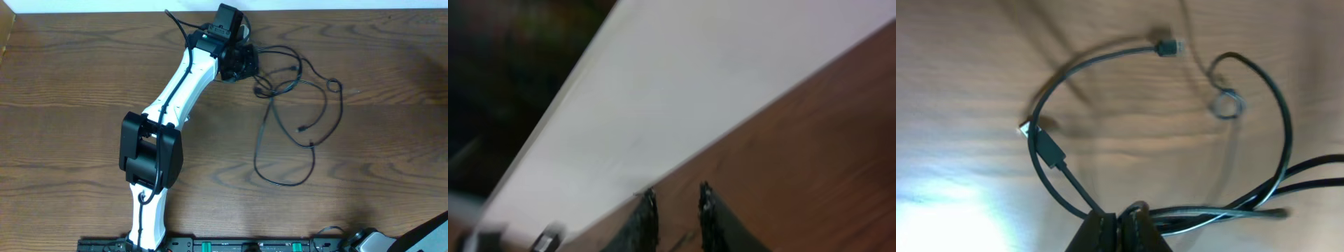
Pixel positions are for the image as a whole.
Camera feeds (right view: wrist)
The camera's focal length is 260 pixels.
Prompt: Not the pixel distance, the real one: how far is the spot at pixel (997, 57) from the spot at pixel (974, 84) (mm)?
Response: 24 millimeters

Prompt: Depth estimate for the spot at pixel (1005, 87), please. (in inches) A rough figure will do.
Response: 7 inches

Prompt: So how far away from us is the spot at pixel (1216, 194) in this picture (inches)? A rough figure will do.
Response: 15 inches

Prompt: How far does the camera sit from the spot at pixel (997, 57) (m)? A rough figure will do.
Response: 0.18 meters

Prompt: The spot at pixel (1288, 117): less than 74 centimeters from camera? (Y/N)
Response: Y

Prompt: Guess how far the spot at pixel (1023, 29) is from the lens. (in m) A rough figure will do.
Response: 0.19 meters

